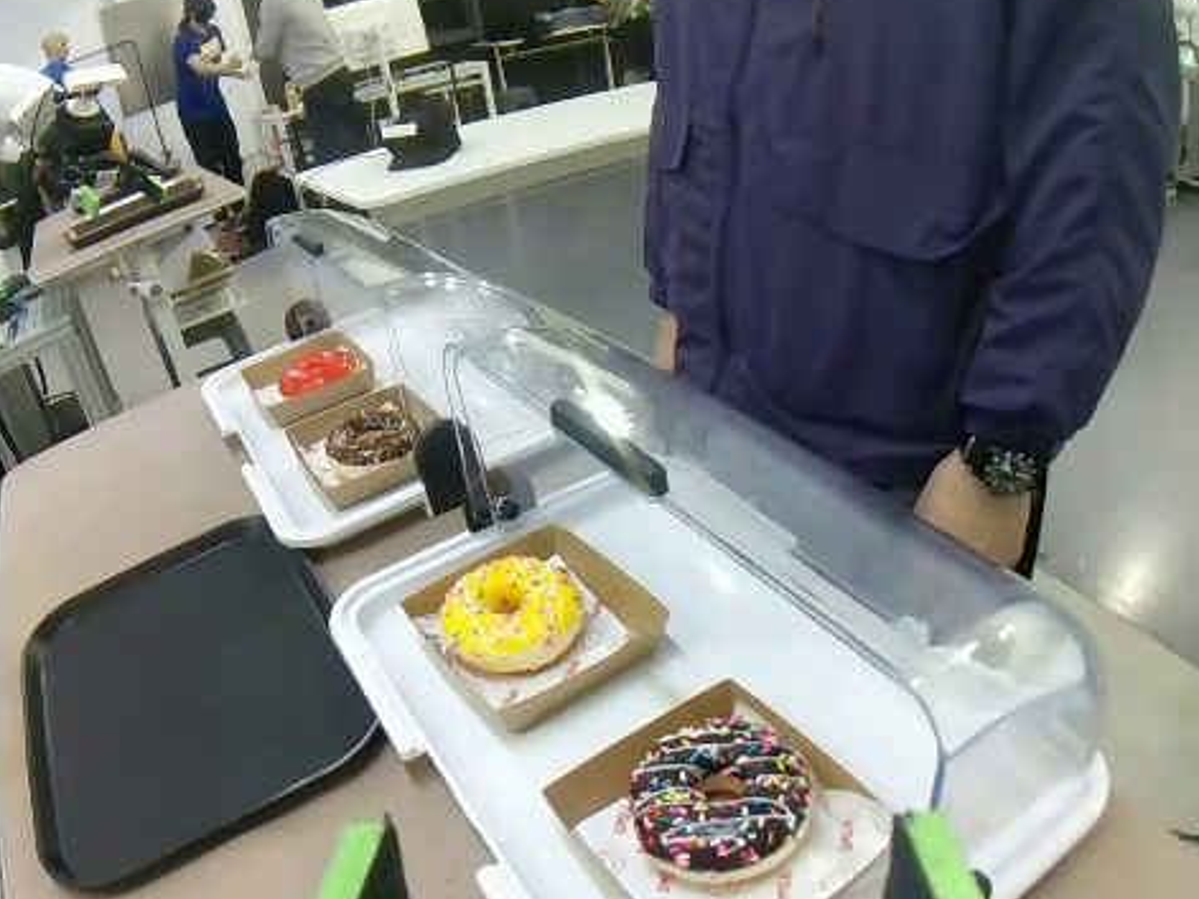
> which way does the black tray seen at (192, 696) need to move to get to the yellow donut? left or right?
right
> Based on the image, is the yellow donut less than 50 mm across?
No.
